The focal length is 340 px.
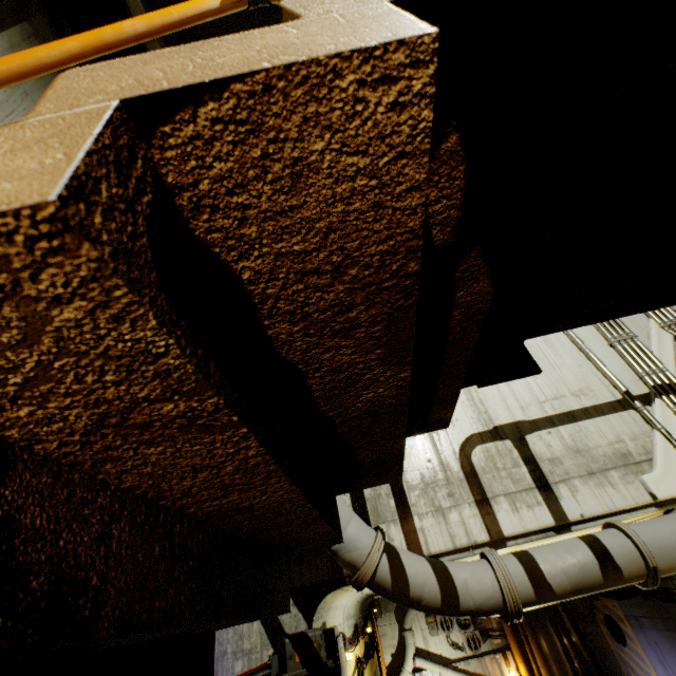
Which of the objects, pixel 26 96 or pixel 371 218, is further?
pixel 26 96

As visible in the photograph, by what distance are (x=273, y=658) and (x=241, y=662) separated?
0.33m

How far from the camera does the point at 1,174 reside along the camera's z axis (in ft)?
1.02

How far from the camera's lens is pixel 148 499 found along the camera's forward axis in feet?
2.59

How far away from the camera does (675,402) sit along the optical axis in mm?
4836

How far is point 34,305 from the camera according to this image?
33cm

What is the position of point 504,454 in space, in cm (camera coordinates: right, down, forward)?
(237, 167, 482)

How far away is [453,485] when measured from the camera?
4664 millimetres

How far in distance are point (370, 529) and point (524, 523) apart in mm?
2062

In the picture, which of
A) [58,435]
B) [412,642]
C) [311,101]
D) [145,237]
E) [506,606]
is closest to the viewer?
[145,237]

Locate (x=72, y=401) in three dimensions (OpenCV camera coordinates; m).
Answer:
(-0.36, 0.09, 0.46)

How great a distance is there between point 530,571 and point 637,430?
281cm

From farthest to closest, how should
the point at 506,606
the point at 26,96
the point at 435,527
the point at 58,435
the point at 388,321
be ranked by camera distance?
the point at 26,96 → the point at 435,527 → the point at 506,606 → the point at 388,321 → the point at 58,435

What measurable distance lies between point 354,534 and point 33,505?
3.74 meters

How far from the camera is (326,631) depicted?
4.56 m

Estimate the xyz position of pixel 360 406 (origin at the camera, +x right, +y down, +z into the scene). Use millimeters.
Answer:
(78, 233, 1155)

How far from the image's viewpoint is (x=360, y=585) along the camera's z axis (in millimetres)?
3516

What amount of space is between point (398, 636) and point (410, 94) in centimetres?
2311

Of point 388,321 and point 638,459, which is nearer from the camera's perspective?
point 388,321

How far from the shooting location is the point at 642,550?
3463 millimetres

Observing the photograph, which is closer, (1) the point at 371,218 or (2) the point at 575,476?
(1) the point at 371,218

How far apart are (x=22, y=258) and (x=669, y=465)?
20.9 feet

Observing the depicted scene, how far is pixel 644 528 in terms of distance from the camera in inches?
145
